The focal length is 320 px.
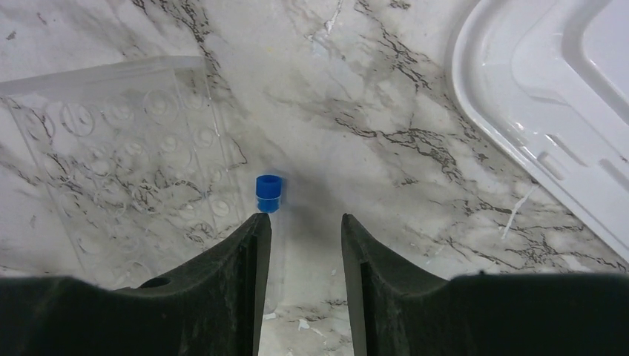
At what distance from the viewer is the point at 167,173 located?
6.75 inches

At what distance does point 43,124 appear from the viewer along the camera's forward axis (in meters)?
0.168

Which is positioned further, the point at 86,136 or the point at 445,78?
the point at 86,136

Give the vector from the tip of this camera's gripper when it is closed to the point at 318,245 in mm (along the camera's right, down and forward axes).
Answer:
(7, 17, 29)

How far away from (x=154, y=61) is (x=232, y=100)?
0.041 metres

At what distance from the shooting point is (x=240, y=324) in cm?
9.1

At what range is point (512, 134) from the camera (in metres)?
0.136

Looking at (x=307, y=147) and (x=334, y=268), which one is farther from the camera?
(x=334, y=268)

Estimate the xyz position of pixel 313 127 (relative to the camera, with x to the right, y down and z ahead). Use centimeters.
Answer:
(-0.1, -2.6, 15.6)

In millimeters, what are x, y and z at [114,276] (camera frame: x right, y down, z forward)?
(-126, 60, 199)

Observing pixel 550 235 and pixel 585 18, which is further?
pixel 550 235

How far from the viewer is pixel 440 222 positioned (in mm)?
167

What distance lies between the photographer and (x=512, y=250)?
0.555 ft

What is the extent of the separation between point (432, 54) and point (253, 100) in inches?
3.32

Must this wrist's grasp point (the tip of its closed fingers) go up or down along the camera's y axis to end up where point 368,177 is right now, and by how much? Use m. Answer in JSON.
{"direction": "up", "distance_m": 0.020}

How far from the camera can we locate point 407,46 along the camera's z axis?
0.140 meters

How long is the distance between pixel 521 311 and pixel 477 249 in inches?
6.14

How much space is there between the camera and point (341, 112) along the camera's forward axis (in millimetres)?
153

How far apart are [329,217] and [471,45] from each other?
0.335 feet

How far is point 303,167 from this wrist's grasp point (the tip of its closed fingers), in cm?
2.9

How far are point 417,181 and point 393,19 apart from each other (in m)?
0.075

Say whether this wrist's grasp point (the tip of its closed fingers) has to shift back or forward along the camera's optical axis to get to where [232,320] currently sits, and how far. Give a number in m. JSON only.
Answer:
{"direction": "back", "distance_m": 0.067}

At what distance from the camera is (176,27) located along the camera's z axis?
14.6cm

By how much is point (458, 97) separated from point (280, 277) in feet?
0.437

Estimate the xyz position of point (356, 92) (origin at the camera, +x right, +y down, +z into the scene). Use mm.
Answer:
(19, -41, 149)
